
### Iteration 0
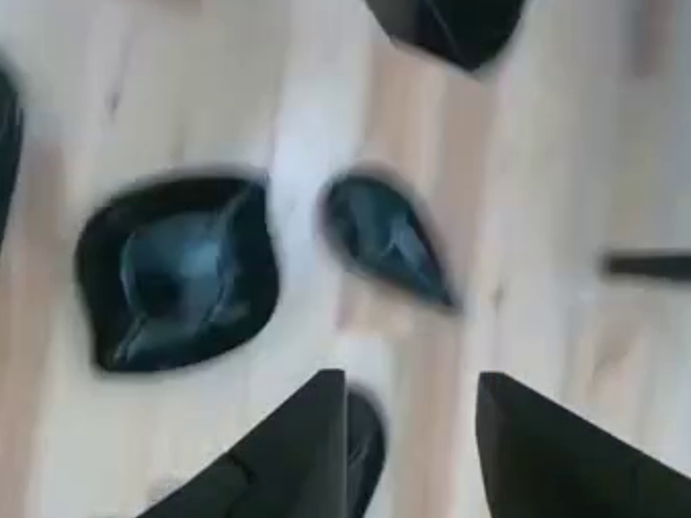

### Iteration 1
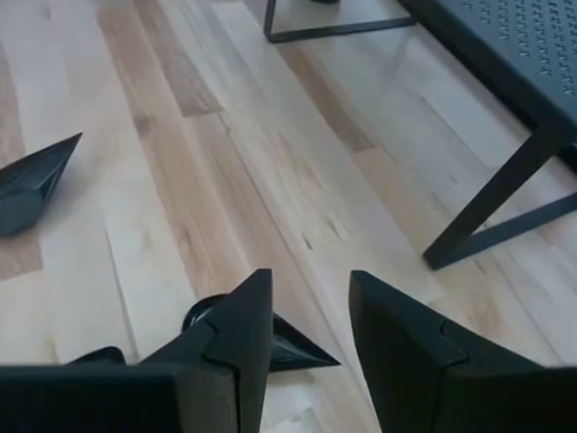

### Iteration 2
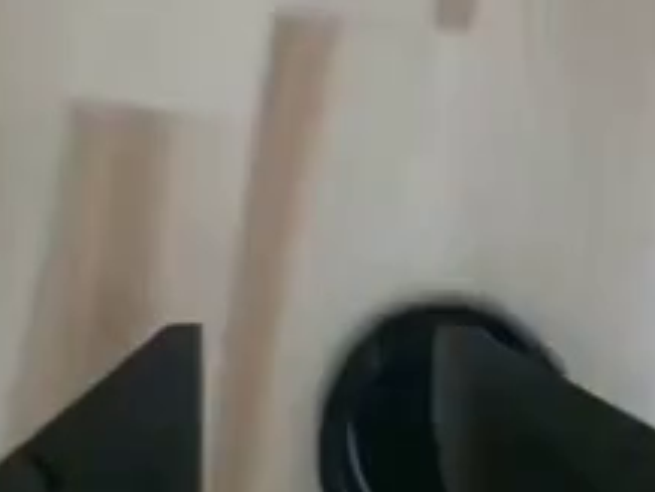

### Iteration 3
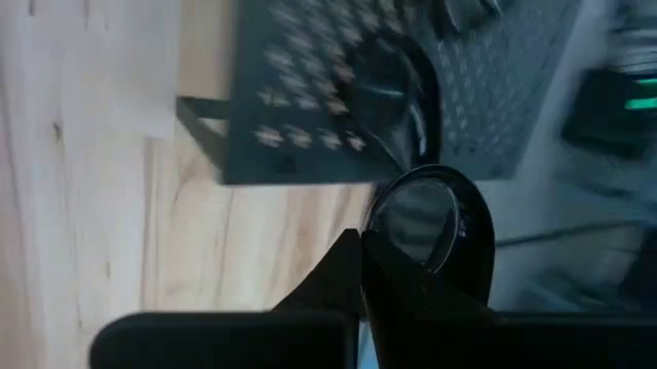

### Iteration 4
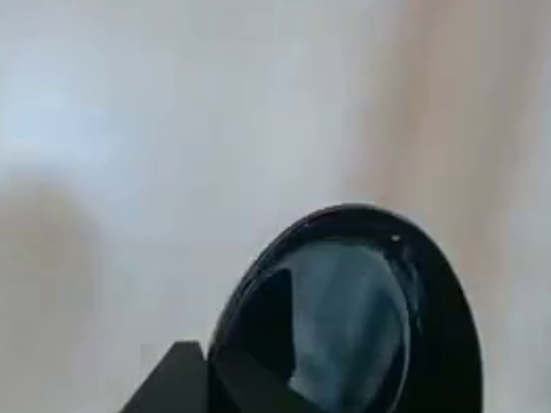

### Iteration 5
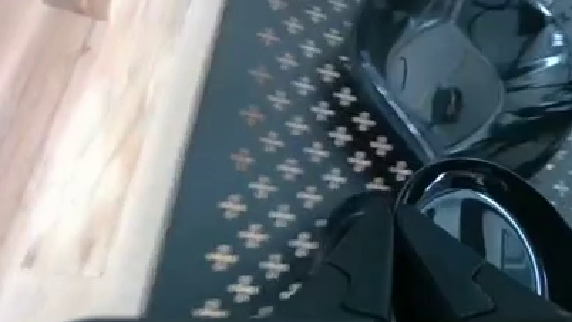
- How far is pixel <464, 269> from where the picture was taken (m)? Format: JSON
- {"value_m": 0.070}
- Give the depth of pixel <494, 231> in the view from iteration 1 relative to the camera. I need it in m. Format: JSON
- {"value_m": 0.340}
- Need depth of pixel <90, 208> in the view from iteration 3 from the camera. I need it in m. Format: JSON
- {"value_m": 0.253}
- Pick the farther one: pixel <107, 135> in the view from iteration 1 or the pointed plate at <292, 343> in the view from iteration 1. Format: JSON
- {"value": "pixel <107, 135> in the view from iteration 1"}
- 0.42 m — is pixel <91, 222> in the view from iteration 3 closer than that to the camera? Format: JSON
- {"value": true}
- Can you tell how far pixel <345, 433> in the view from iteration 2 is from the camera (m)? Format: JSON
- {"value_m": 0.193}
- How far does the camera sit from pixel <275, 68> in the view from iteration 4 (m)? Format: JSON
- {"value_m": 0.192}
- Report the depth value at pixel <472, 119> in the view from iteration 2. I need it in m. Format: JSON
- {"value_m": 0.217}
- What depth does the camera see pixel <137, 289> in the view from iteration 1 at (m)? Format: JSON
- {"value_m": 0.259}
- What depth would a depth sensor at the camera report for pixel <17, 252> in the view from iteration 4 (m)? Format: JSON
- {"value_m": 0.150}
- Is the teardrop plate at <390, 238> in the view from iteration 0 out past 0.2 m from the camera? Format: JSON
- {"value": true}
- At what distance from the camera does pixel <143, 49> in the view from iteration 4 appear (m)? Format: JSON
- {"value_m": 0.168}
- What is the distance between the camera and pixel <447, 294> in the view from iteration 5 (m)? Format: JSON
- {"value_m": 0.064}
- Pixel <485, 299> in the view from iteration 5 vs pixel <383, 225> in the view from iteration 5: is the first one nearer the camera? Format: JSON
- {"value": true}
